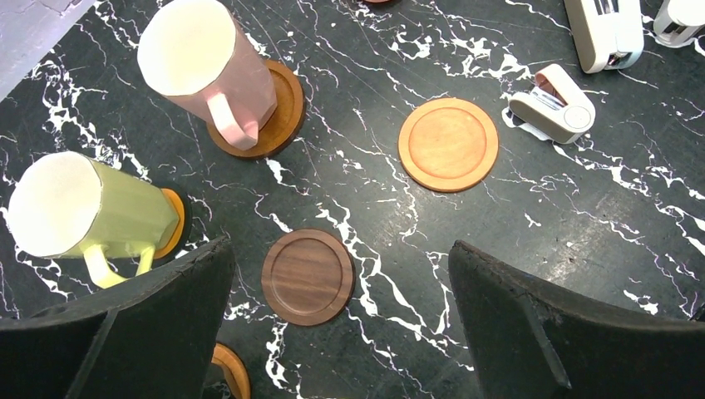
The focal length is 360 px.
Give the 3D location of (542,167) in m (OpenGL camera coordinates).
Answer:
(0.174, 0.032, -0.317)

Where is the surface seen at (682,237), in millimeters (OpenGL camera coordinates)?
(271, -28, -286)

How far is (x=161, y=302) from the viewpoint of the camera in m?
0.091

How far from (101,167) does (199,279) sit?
0.228 metres

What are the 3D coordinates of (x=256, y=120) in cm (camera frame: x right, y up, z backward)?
(-8.3, 7.7, -33.4)

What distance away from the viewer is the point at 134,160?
0.404m

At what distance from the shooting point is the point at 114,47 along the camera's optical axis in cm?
44.3

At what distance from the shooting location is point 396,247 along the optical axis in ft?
1.078

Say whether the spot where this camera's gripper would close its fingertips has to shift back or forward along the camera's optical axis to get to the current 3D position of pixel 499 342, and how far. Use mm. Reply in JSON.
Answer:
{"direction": "back", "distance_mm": 49}

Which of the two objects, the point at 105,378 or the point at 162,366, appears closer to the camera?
the point at 105,378

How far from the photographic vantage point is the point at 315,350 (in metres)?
0.325

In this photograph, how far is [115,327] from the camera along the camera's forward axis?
73mm

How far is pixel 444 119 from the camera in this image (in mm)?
336

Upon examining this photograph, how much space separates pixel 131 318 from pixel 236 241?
0.289 metres

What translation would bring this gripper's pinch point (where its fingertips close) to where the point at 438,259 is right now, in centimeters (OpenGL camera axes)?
(8.5, -3.3, -17.0)

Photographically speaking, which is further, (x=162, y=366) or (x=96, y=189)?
(x=96, y=189)

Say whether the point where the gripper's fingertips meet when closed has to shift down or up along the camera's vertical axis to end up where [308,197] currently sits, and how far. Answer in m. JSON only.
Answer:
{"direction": "up", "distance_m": 0.023}

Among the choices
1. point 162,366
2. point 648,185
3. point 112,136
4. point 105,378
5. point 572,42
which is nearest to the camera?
point 105,378

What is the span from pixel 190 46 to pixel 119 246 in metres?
0.173

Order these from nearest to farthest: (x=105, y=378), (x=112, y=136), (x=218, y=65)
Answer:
(x=105, y=378), (x=218, y=65), (x=112, y=136)

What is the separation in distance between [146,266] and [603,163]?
0.412 m

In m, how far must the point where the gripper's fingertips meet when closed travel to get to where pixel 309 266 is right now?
0.192

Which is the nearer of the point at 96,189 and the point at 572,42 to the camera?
the point at 96,189

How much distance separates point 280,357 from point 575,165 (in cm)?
31.6

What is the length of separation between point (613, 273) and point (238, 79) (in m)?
0.340

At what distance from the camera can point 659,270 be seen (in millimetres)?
284

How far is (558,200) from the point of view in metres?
0.309
